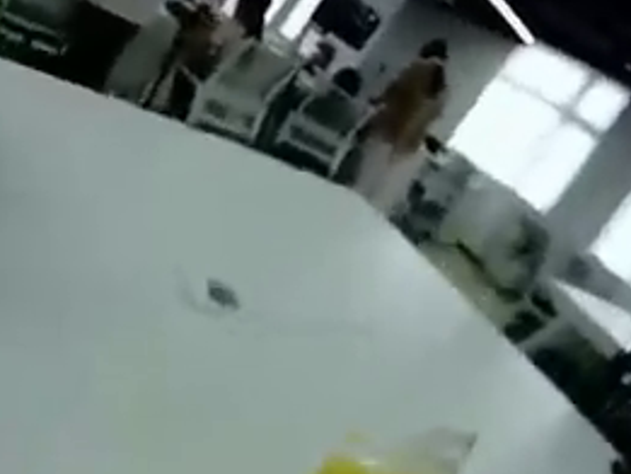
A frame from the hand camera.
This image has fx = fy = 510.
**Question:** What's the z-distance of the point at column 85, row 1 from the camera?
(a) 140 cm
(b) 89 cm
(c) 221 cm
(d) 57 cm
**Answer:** c

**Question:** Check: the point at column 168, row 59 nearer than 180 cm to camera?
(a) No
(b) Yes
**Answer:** a

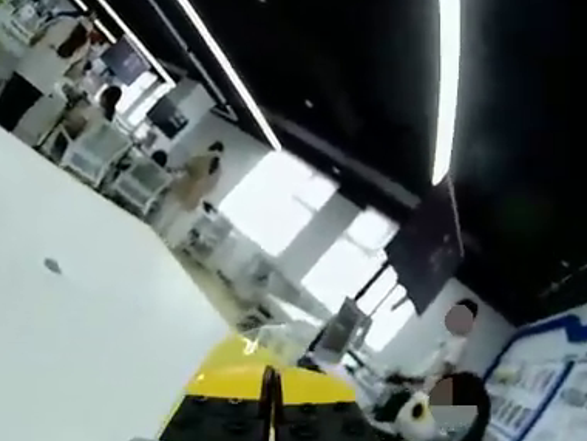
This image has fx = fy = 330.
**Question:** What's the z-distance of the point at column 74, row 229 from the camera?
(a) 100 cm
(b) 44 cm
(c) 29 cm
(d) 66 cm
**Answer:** d

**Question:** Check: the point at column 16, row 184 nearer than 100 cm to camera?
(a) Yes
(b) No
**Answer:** a

